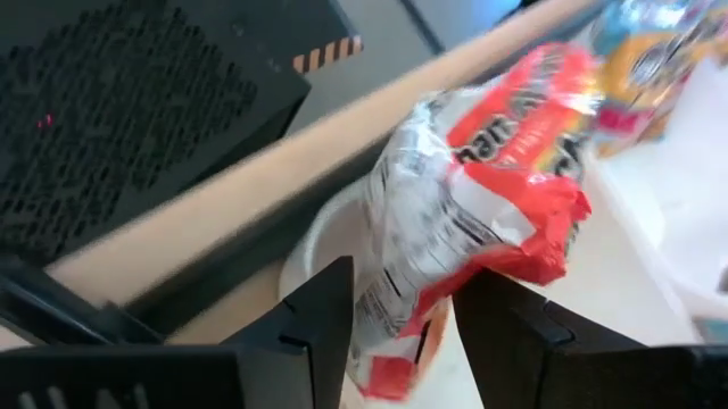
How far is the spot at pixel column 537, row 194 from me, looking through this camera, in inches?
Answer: 3.0
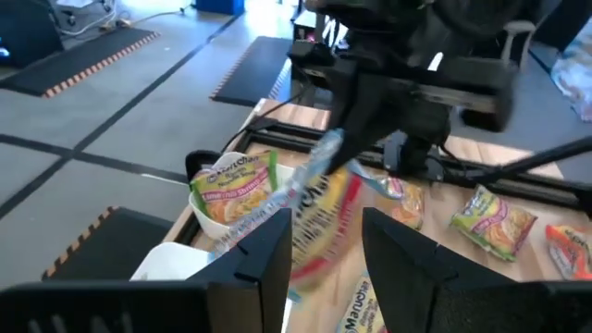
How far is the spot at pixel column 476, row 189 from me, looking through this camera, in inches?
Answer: 24.8
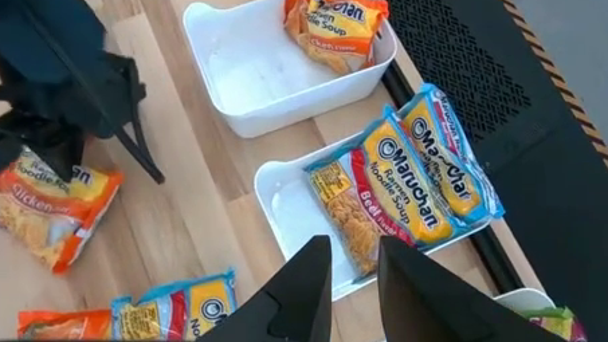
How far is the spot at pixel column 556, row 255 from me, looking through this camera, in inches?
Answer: 49.7
